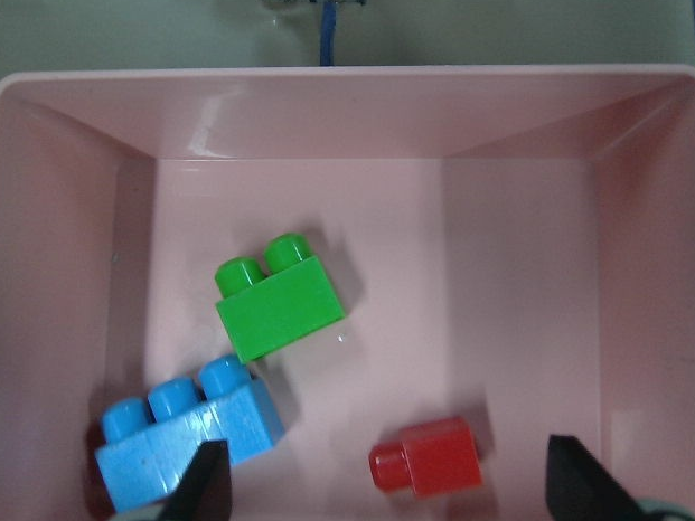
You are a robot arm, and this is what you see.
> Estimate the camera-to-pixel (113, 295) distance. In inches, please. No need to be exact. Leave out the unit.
13
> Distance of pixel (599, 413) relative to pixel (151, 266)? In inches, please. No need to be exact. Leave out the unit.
11
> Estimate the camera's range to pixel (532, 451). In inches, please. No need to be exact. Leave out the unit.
12
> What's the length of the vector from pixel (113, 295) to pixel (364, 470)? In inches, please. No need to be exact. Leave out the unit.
7
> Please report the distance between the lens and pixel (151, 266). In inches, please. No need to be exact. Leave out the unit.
13
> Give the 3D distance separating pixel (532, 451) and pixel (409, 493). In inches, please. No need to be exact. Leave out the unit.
3
